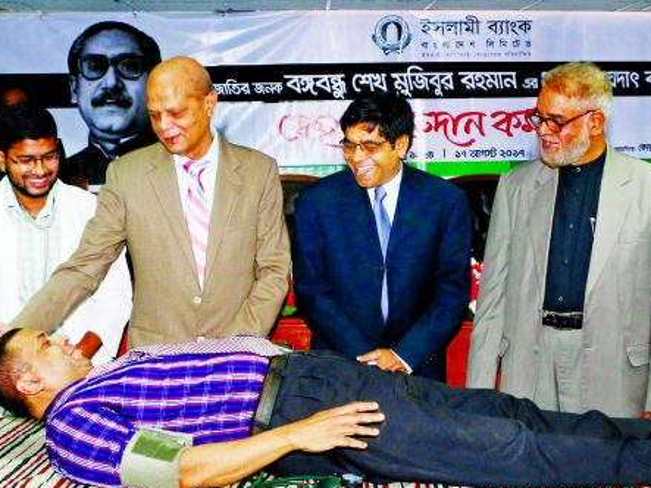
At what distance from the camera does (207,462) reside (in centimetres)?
206

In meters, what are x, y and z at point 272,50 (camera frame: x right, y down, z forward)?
(-0.46, -1.67, 8.20)

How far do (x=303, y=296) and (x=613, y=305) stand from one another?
97 cm

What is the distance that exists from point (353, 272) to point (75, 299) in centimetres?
87

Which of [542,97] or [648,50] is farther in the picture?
[648,50]

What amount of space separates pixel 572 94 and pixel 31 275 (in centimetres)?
181

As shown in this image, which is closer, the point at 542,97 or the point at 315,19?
the point at 542,97

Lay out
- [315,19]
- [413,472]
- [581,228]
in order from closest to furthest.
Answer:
[413,472] → [581,228] → [315,19]

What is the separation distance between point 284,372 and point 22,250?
125cm

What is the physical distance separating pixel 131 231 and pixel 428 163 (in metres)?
5.53

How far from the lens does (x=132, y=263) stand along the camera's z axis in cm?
305

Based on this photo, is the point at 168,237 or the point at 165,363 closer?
the point at 165,363

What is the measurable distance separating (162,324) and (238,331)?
250mm

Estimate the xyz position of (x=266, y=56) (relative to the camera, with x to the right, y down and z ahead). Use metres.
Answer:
(-0.51, -1.61, 8.19)

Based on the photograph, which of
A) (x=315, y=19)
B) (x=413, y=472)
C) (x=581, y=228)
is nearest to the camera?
(x=413, y=472)

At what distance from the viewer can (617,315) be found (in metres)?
2.73

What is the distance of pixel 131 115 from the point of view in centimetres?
746

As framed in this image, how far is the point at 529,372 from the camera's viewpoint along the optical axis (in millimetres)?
2831

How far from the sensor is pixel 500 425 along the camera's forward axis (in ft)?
7.12

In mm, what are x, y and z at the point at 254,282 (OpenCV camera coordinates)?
(-231, 128, 3066)

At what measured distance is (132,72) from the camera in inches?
305

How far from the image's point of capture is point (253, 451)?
207 centimetres

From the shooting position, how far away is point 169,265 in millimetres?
2962
